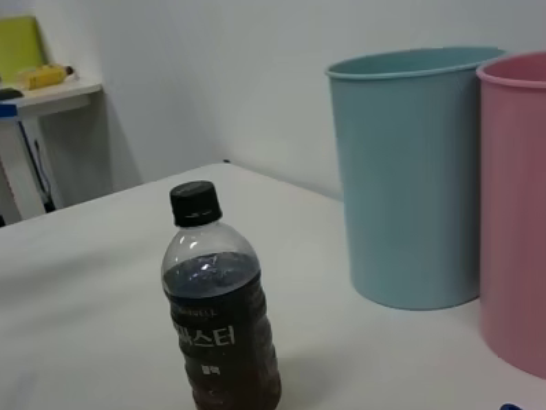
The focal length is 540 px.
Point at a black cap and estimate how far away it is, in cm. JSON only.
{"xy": [193, 204], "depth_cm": 34.2}
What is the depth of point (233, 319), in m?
0.364
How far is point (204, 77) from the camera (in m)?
1.054
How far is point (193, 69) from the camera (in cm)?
108.1
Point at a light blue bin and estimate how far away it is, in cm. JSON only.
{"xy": [409, 146], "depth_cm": 44.8}
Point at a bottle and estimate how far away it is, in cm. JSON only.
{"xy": [216, 295], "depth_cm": 35.3}
